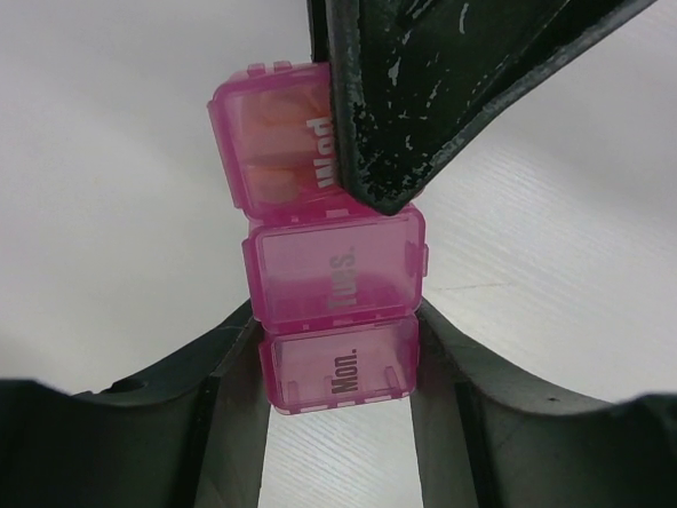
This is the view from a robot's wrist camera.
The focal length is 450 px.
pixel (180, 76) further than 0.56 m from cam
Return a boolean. false
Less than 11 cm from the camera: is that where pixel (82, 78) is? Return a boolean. false
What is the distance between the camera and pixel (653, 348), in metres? 0.238 m
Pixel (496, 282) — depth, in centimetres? 24.3 cm
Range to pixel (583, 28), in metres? 0.065 m
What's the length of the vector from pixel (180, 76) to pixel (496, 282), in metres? 0.210 m
